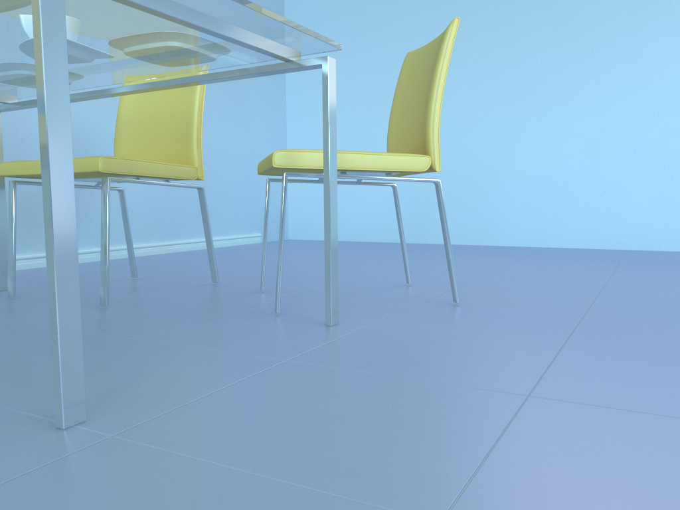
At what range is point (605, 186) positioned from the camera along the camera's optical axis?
2992 millimetres

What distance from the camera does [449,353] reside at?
1008 millimetres

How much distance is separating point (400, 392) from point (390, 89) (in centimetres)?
303

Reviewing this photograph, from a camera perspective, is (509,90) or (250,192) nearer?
(509,90)

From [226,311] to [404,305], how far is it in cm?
44

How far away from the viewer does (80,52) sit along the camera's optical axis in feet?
4.04

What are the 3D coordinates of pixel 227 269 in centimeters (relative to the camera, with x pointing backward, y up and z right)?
(-231, -6, -44)

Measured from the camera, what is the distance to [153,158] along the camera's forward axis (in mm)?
1882

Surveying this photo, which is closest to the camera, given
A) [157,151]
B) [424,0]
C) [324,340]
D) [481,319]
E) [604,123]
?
[324,340]

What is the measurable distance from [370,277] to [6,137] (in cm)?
155

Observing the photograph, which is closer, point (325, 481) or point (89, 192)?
point (325, 481)

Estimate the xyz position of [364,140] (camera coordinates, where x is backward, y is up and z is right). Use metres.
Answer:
(-3.70, 0.72, 0.16)

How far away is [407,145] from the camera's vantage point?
1.62m

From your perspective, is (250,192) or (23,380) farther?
(250,192)

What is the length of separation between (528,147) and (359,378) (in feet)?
8.60

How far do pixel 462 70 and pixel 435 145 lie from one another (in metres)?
2.11

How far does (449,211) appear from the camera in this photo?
11.3 ft

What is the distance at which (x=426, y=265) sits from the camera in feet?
7.70

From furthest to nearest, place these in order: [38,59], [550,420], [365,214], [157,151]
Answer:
[365,214], [157,151], [550,420], [38,59]

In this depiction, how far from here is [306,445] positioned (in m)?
0.64

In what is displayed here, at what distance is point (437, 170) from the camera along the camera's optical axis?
143 cm

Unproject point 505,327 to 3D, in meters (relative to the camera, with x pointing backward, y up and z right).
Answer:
(-1.21, -0.15, 0.34)

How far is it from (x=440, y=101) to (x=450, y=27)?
7.1 inches
